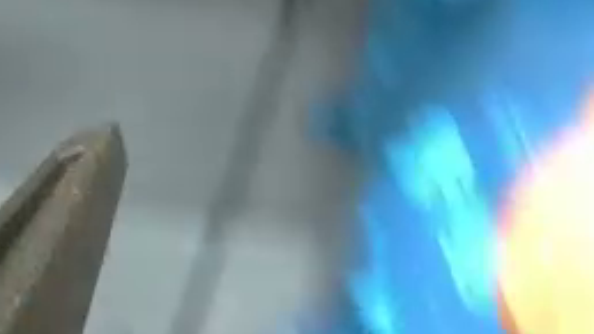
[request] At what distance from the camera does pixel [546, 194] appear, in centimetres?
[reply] That's 21.7 centimetres.
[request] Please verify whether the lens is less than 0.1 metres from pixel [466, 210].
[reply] no
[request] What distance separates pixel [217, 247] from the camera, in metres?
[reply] It's 0.317 metres away.
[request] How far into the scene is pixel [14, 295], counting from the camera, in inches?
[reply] That's 3.5 inches.
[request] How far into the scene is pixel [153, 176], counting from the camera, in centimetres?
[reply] That's 34.7 centimetres.
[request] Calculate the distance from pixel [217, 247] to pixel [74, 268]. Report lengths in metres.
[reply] About 0.212 metres apart.
